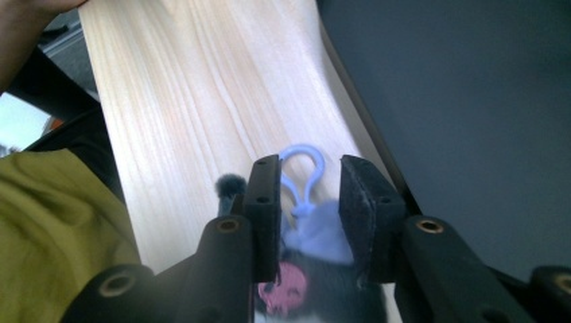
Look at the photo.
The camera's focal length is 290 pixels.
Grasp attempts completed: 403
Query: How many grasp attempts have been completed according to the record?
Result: A total of 403 grasp attempts have been completed.
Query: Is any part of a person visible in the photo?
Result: Yes, part of a person's arm is visible at the upper left.
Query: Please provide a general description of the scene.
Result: A dark gripper reaches over a pale surface on which a fluffy dark item with a light blue clip and a pink patch is lying. Olive-coloured cloth appears on the left, and a large dark grey area fills the right side.
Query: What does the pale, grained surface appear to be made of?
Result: Wood or wood-look laminate
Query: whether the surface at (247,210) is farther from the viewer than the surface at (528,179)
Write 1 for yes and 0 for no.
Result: 0
